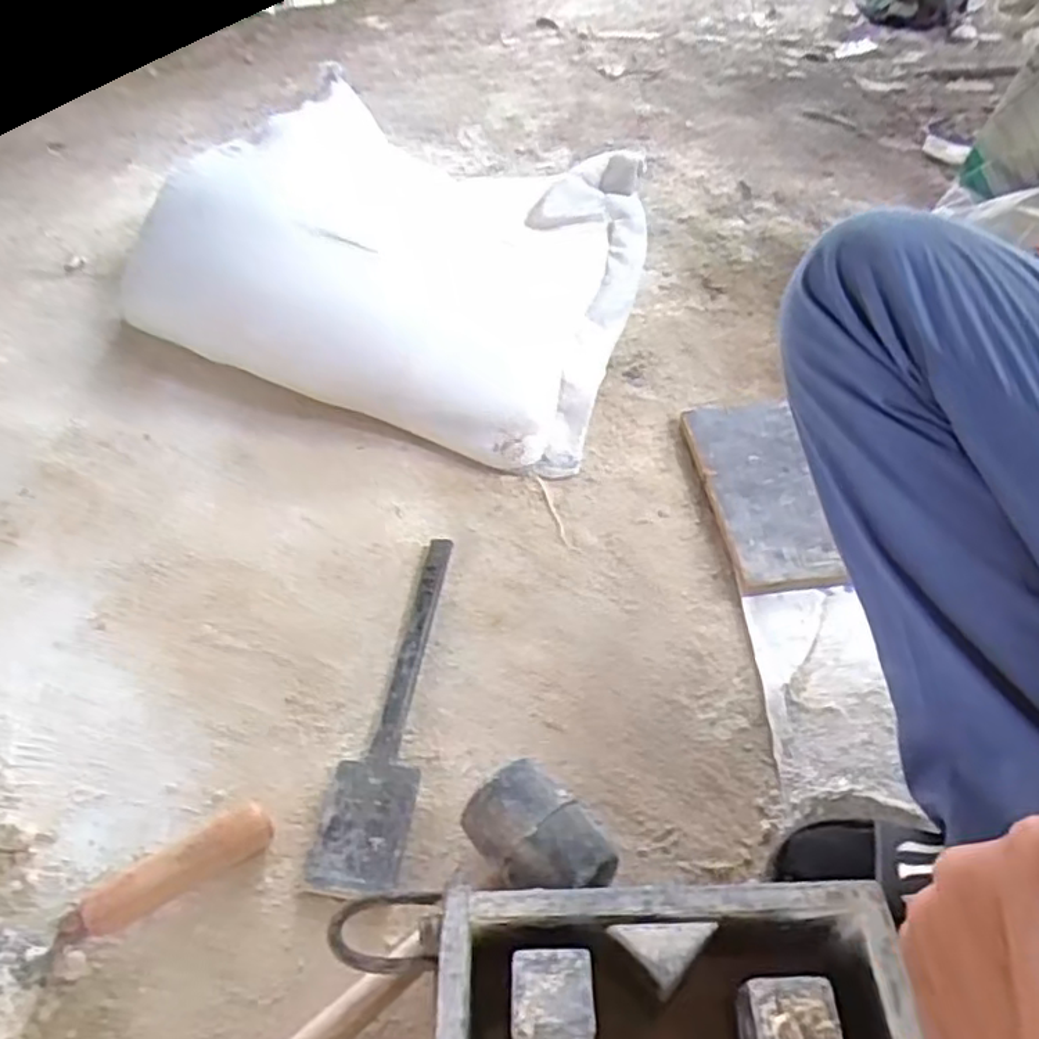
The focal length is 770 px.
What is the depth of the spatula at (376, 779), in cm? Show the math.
Edges: (431, 541), (352, 897)
Physical size ≈ 30.0 cm
Size in the image = sqrt((431 - 352)^2 + (897 - 541)^2) = 365 px
Depth = focal length * physical size / size in the image = 770 * 30.0 / 365 = 63.3 cm
